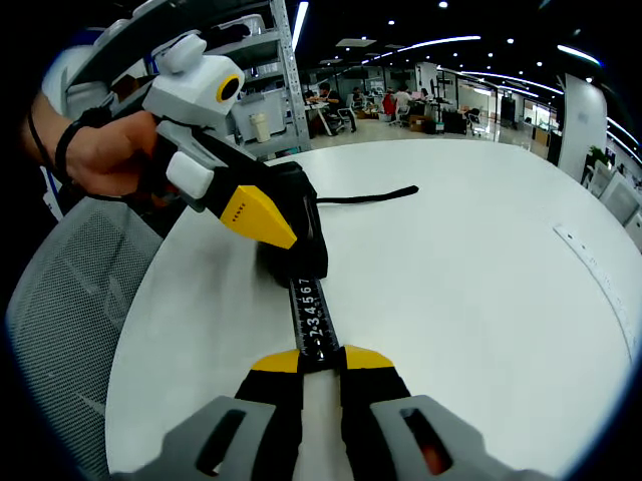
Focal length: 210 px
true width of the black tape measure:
23 millimeters.
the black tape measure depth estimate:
116 millimeters.
